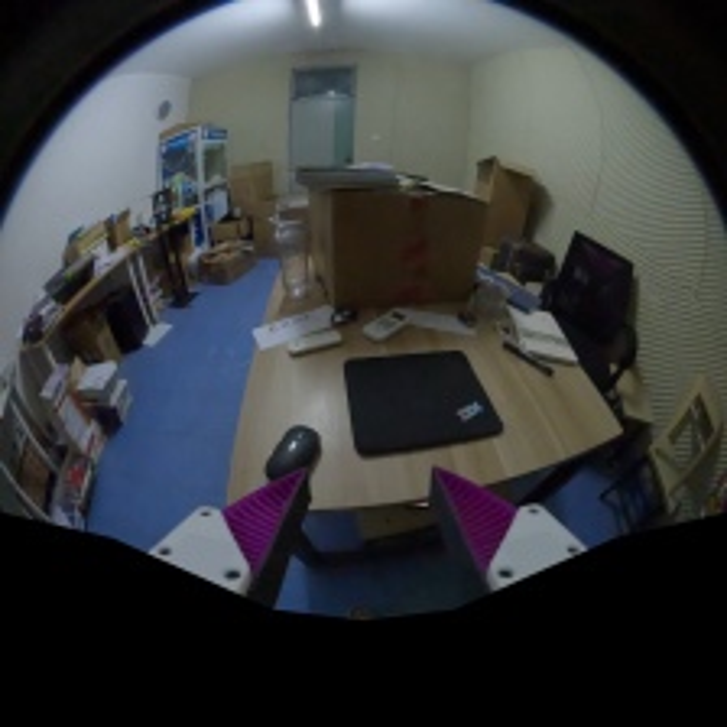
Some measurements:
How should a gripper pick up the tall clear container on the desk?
Grip its sides gently and keep it upright
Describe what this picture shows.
A wide fisheye view of a cluttered office, with a gripper reaching towards a wooden desk that holds a large cardboard box, a mouse, a mouse mat, papers and a clear container.
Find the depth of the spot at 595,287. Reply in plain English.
The camera is separated from the spot at 595,287 by 107 centimetres.
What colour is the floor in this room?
Blue
